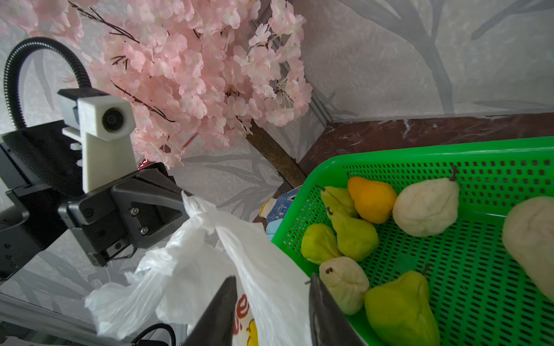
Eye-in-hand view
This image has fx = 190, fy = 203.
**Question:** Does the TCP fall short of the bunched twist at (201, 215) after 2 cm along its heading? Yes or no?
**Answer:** yes

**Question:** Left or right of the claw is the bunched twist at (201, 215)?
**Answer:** left

